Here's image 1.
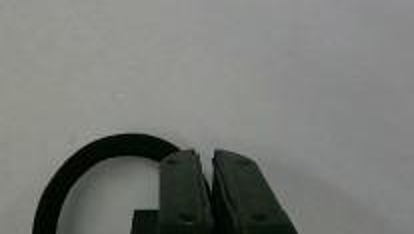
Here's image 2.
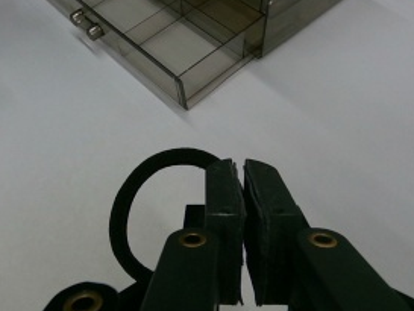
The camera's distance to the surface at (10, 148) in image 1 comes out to 5 inches.
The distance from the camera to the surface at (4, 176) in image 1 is 5 inches.
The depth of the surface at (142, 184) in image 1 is 4 inches.
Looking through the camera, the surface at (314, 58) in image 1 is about 5 inches away.
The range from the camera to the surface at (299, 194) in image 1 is 5 inches.
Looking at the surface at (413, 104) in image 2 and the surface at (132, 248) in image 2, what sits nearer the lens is the surface at (132, 248) in image 2.
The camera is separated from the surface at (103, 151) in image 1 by 4 inches.
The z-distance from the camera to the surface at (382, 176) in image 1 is 5 inches.
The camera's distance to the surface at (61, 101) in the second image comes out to 10 inches.
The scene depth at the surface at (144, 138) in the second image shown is 9 inches.
